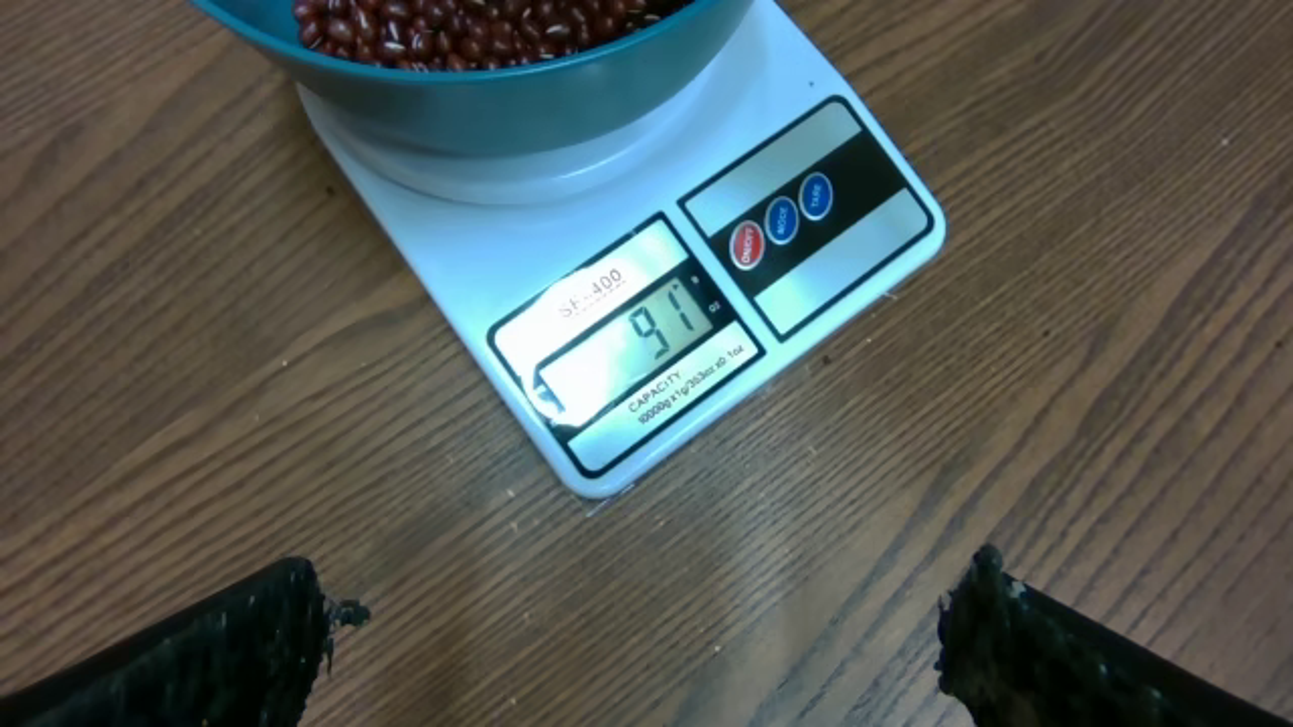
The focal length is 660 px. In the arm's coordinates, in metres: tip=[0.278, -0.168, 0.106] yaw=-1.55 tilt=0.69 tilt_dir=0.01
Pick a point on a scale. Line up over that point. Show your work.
Scale: pixel (849, 231)
Going straight down, the gripper lands at: (642, 558)
Gap right in the image ~ 0.066 m
Gap up in the image ~ 0.104 m
Image right, in the arm's axes = (cos(yaw), sin(yaw)) = (cos(-1.55), sin(-1.55)) = (0.021, -1.000)
Image up, in the arm's axes = (-sin(yaw), cos(yaw)) = (1.000, 0.021)
Move = gap right * image right + gap up * image up = 0.066 * (0.021, -1.000) + 0.104 * (1.000, 0.021) = (0.105, -0.064) m
New position = tip + move = (0.278, -0.168) + (0.105, -0.064) = (0.383, -0.232) m
Length of the move = sqrt(0.105**2 + (-0.064)**2) = 0.123 m
Lined up before moving (within 0.02 m)? 0.123 >= 0.02, so no
